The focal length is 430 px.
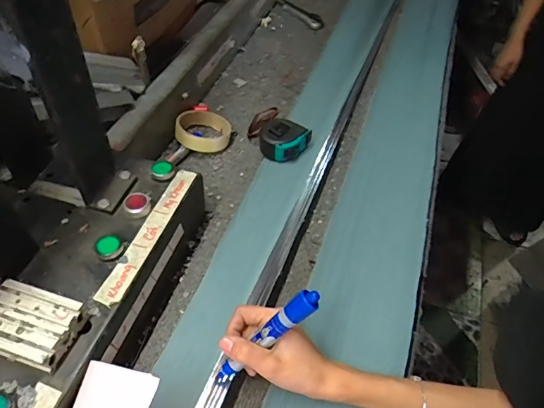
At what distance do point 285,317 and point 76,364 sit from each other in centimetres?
18.6

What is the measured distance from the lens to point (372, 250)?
55.6 centimetres

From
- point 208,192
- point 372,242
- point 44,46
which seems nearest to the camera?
point 44,46

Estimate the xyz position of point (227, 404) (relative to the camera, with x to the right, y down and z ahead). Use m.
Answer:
(-0.045, 0.206, 0.442)

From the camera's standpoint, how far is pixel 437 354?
1562 millimetres

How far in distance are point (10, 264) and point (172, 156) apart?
0.956 feet

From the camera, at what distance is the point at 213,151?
67.4cm

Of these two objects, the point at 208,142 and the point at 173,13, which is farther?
the point at 173,13

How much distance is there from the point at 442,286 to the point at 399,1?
3.702ft

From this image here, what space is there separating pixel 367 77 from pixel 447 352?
3.899 ft

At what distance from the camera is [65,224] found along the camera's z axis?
47.7cm

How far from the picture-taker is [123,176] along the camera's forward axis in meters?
0.518

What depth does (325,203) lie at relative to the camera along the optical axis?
62.7 cm

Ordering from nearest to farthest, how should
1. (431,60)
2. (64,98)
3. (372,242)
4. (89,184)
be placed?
(64,98) < (89,184) < (372,242) < (431,60)

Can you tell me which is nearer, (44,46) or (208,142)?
(44,46)

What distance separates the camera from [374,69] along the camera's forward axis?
0.890 m

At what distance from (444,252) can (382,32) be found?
1.128 meters

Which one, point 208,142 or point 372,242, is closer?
point 372,242

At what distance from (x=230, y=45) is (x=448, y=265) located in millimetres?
1383

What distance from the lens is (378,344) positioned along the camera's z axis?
1.565 ft

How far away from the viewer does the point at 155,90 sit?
2.185 ft

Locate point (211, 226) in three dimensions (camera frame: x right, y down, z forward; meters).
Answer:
(-0.083, 0.030, 0.590)

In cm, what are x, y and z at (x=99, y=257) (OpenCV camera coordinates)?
(-17.9, 5.6, 44.7)
